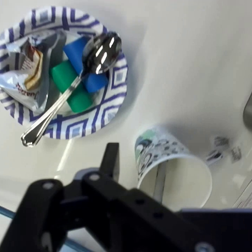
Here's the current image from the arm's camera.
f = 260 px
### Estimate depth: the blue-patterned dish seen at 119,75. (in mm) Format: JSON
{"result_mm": 306}

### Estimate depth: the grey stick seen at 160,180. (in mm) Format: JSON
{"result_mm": 292}

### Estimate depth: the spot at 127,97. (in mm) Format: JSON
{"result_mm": 353}

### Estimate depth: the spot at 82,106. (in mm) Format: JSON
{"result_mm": 321}

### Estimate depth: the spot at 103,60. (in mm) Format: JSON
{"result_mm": 283}

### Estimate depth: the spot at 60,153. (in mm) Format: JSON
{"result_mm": 373}

